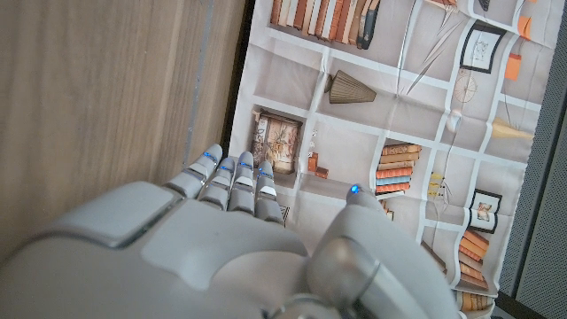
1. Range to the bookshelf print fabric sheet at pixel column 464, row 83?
Approximately 523 mm.
